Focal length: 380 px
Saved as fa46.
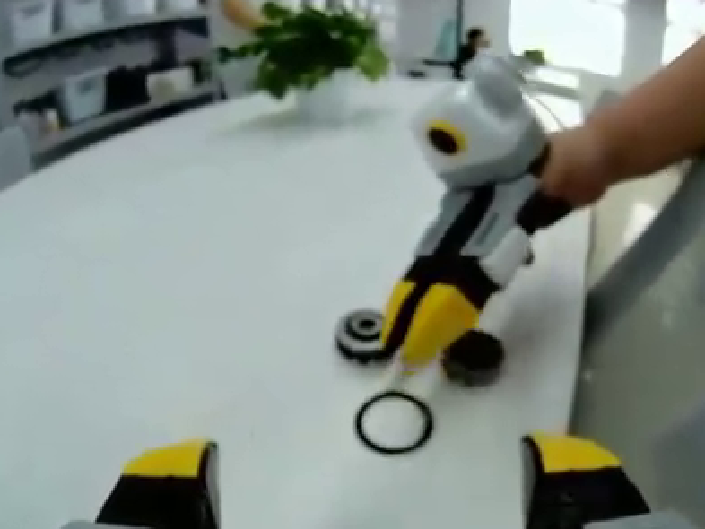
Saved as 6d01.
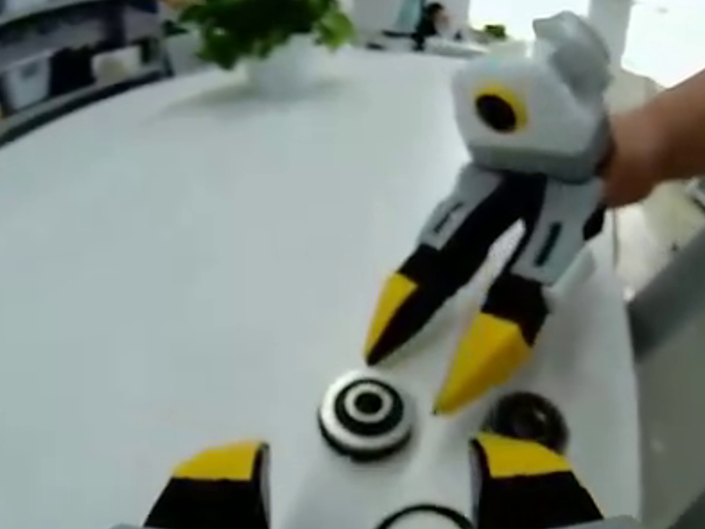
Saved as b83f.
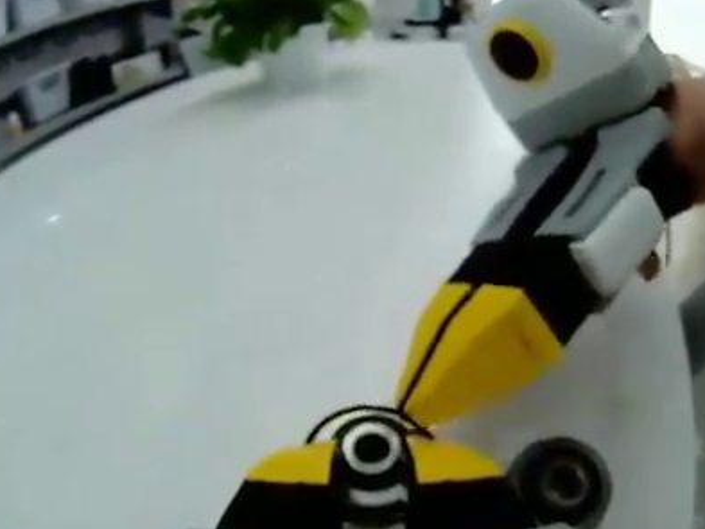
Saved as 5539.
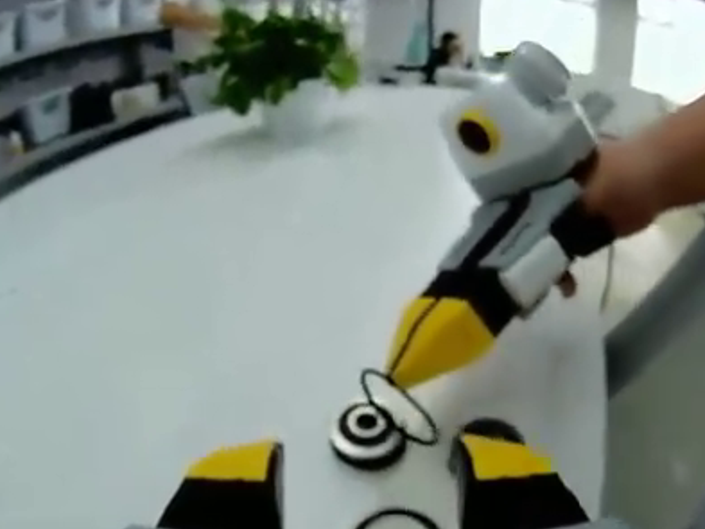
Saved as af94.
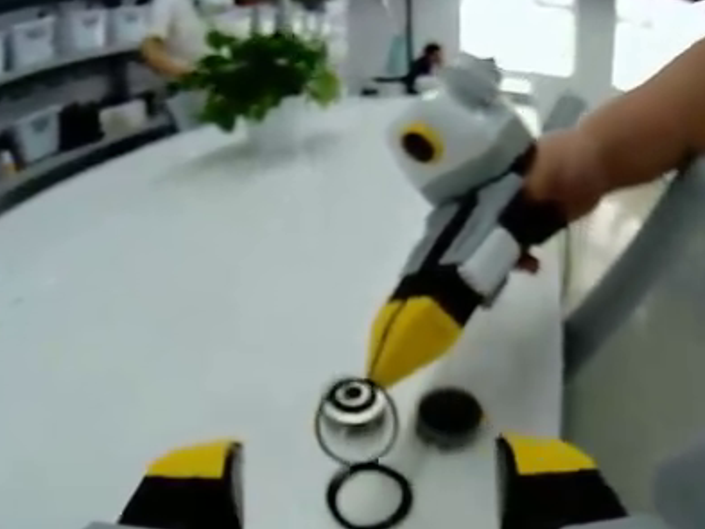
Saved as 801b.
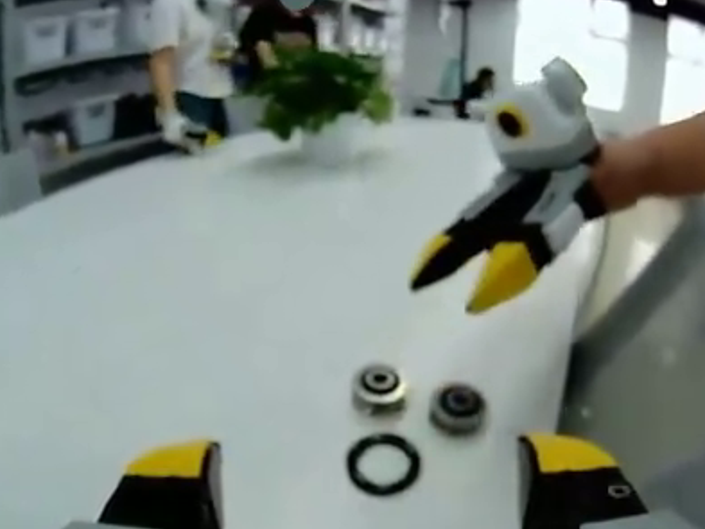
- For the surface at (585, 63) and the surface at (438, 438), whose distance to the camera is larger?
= surface at (585, 63)
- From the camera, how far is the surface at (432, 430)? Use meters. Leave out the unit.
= 0.251
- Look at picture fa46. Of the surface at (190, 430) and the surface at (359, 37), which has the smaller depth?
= surface at (190, 430)
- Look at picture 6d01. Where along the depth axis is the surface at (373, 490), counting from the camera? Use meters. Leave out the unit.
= 0.143
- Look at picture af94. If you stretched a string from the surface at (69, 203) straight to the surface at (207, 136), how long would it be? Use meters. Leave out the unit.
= 0.530
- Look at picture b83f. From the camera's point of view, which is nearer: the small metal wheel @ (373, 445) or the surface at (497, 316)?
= surface at (497, 316)
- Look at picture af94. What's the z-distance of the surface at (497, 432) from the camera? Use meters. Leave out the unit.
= 0.215
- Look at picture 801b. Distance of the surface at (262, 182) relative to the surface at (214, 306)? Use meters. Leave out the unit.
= 0.461
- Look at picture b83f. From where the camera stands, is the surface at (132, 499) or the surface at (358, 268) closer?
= surface at (132, 499)
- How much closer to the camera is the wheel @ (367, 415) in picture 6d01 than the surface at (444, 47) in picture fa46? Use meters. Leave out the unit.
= 1.631
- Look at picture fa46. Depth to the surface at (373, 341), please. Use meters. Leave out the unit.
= 0.248
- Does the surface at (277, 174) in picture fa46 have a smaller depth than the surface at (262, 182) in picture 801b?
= Yes
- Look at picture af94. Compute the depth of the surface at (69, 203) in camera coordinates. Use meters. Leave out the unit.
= 0.695
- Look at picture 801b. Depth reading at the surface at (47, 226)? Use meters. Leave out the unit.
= 0.628
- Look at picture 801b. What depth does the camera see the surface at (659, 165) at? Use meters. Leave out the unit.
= 0.227
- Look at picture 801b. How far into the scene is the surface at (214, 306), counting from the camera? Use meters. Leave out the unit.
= 0.390
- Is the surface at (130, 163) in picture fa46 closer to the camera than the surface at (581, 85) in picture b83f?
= No
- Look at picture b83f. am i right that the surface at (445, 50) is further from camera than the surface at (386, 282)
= Yes
